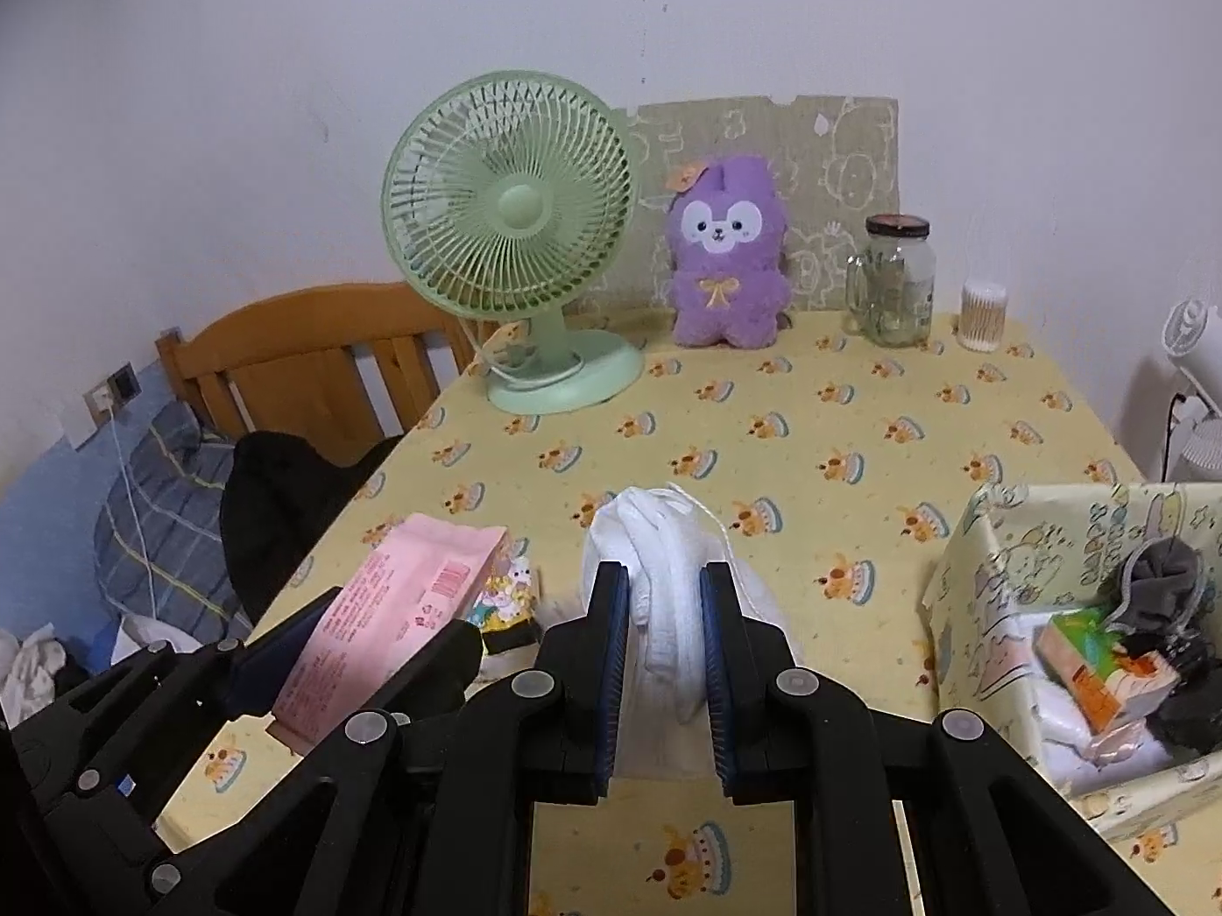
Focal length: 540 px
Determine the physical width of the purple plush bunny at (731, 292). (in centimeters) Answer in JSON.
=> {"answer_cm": 11.8}
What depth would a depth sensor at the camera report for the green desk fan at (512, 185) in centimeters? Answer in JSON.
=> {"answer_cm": 36.5}
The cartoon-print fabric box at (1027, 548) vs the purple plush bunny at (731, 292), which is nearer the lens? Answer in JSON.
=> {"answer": "cartoon-print fabric box"}
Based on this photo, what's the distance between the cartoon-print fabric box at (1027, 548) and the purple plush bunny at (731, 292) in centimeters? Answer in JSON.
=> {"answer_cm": 41.6}
